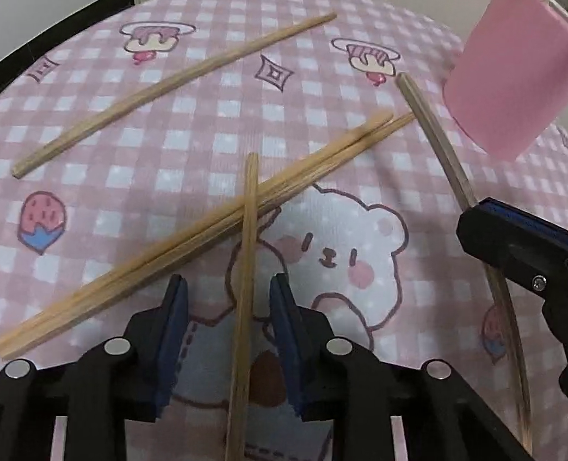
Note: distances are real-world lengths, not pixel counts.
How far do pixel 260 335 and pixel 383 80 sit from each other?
0.585ft

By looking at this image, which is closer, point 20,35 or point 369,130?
point 369,130

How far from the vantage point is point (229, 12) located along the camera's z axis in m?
0.21

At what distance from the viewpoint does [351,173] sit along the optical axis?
0.17 metres

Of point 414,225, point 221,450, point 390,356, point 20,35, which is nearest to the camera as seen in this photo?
point 221,450

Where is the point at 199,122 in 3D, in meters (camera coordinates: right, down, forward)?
(-0.042, -0.055, 0.162)

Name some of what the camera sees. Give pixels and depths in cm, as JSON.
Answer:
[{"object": "tan chopstick", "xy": [246, 277], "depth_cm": 13.2}]

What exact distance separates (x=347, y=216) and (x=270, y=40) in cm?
13.0

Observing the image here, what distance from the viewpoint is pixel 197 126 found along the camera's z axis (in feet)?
0.53

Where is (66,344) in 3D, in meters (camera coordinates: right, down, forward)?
(-0.082, 0.048, 0.106)

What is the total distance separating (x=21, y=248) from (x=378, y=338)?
6.31 inches

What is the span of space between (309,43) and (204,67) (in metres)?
0.08

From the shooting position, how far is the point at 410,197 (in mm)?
167

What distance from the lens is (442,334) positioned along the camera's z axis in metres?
0.14

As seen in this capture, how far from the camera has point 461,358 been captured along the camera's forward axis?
13.6cm

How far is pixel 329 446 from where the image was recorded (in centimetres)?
11.2

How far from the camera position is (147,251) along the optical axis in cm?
12.8

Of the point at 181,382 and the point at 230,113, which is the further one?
the point at 230,113
